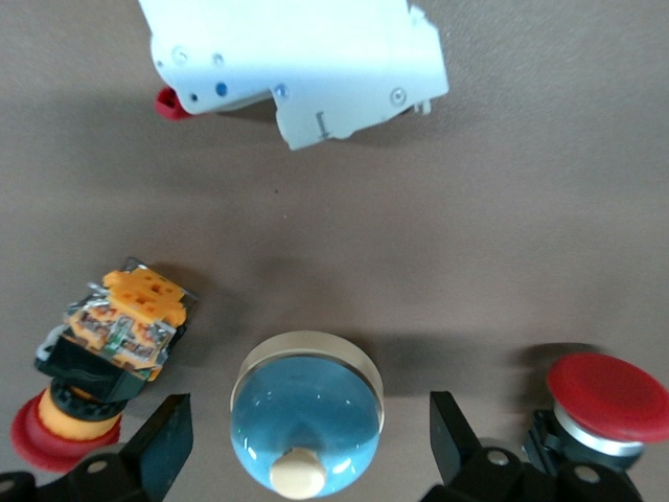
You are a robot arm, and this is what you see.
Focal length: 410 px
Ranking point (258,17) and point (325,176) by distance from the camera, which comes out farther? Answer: Point (325,176).
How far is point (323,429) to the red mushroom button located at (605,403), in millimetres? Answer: 95 millimetres.
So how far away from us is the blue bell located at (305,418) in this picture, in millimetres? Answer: 140 millimetres.
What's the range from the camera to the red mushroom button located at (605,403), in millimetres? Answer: 133 millimetres.
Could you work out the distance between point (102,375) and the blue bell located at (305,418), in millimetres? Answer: 73 millimetres.
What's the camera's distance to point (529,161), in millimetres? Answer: 138 millimetres.
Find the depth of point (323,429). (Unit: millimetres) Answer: 141 millimetres.
